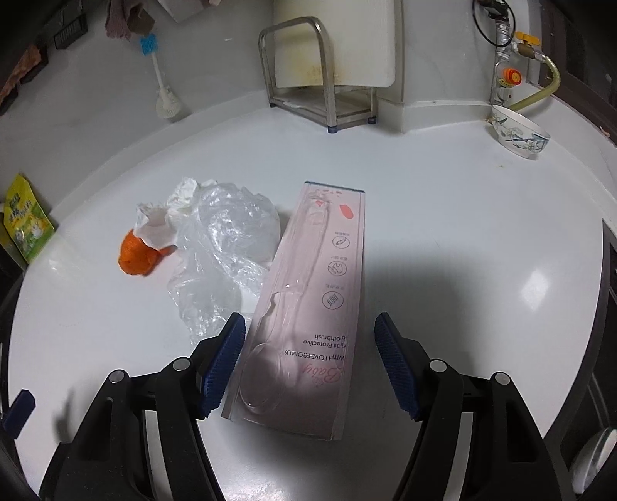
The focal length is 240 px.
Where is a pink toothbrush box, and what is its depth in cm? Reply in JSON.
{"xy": [316, 293], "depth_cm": 13.1}
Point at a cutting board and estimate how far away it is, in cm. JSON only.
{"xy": [317, 78], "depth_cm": 24.4}
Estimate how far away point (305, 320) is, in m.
0.12
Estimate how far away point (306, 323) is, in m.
0.12
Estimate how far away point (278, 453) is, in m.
0.09
